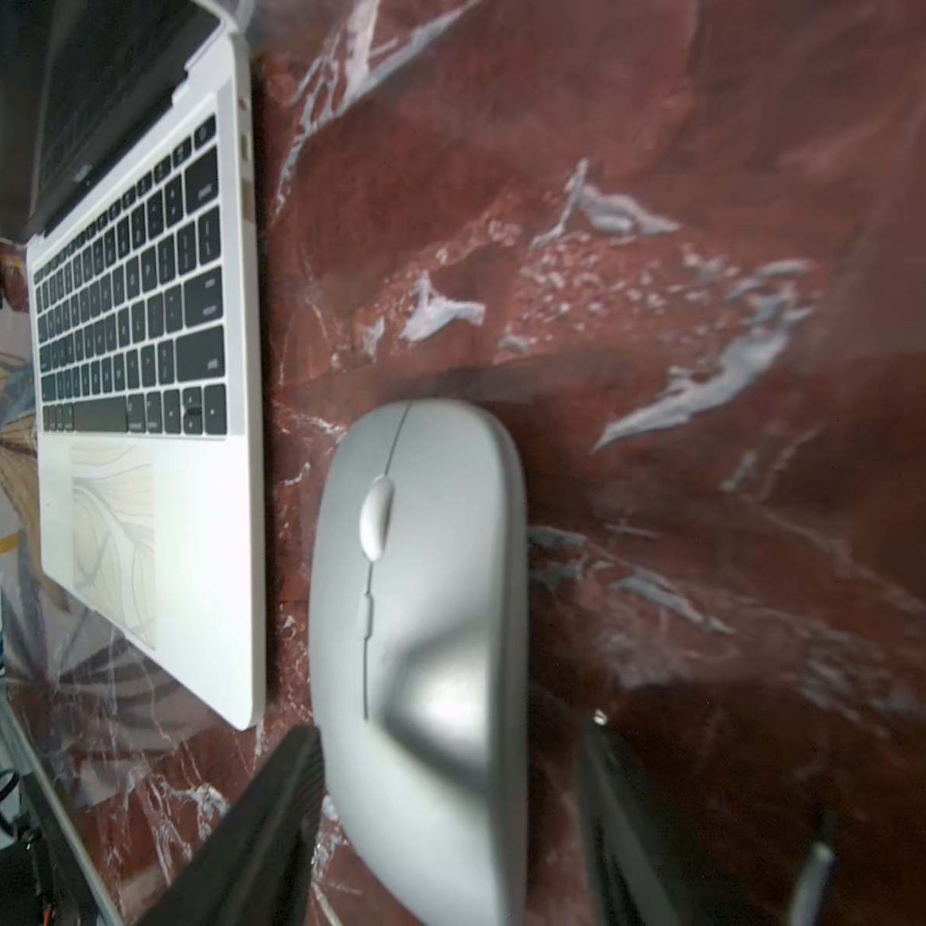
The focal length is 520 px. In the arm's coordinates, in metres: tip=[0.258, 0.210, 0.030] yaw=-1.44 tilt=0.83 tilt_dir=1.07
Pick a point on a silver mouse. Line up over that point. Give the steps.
Silver mouse: pixel (423, 562)
Spot straight below the gripper: (450, 752)
Offset right in the image ≈ -0.007 m
Offset up in the image ≈ 0.031 m
Image right, in the arm's axes = (cos(yaw), sin(yaw)) = (cos(-1.44), sin(-1.44)) = (0.130, -0.991)
Image up, in the arm's axes = (-sin(yaw), cos(yaw)) = (0.991, 0.130)
Move = offset right × image right + offset up × image up = -0.007 × (0.130, -0.991) + 0.031 × (0.991, 0.130) = (0.030, 0.011) m
Goal = tip + move = (0.258, 0.210) + (0.030, 0.011) = (0.288, 0.221) m
Length of the move = √(0.030² + 0.011²) = 0.032 m
Lined up before the move (within 0.02 m)? 0.032 ≥ 0.02, so no
